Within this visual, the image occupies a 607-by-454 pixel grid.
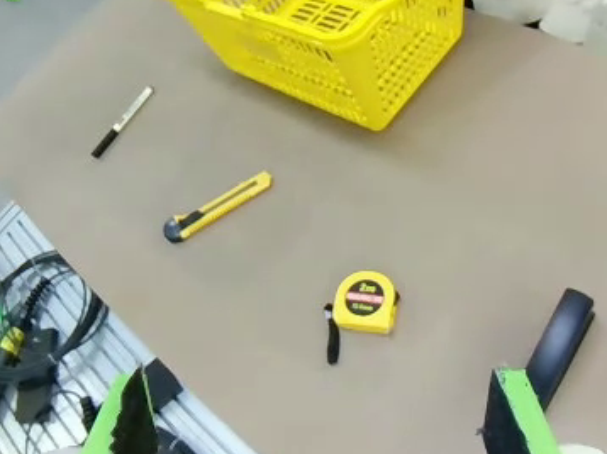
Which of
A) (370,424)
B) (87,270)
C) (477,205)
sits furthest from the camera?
(87,270)

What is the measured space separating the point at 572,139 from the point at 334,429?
0.394 m

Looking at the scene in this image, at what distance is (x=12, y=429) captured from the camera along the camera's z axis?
0.838 metres

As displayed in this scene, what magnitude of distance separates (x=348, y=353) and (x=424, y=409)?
0.095 metres

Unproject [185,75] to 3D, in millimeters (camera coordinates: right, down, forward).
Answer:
(-178, -226, 893)

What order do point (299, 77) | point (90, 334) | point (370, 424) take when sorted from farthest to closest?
point (90, 334)
point (299, 77)
point (370, 424)

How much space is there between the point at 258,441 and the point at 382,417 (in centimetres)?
12.2

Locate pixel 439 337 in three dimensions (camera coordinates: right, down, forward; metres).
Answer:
(0.128, 0.106, 0.566)

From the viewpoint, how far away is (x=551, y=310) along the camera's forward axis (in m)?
0.541

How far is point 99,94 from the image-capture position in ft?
3.107

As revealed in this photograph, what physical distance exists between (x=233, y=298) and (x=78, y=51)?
2.111 ft

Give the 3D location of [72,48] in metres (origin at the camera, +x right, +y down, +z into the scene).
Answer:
(-0.434, -0.329, 1.060)

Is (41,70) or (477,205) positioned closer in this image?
(477,205)

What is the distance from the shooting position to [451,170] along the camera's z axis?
0.656 m

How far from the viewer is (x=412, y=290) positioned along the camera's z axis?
600mm

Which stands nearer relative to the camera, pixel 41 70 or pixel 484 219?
pixel 484 219

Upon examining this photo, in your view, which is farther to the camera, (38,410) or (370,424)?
(38,410)

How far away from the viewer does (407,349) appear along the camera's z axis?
571 millimetres

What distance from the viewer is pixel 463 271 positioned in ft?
1.941

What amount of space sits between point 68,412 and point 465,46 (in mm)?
748

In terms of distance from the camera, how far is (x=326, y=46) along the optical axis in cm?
55.4

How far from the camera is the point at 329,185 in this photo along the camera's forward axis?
70.0 centimetres

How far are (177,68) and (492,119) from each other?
1.607ft
